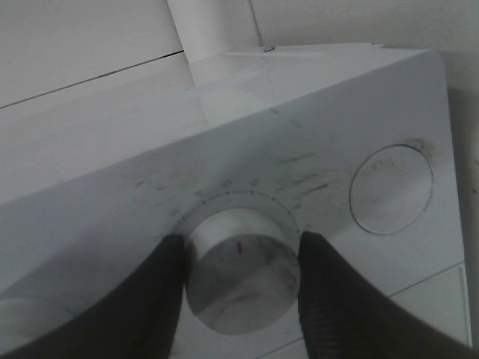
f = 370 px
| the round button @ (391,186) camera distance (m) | 0.14 |
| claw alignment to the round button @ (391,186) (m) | 0.06 to the right and 0.01 up |
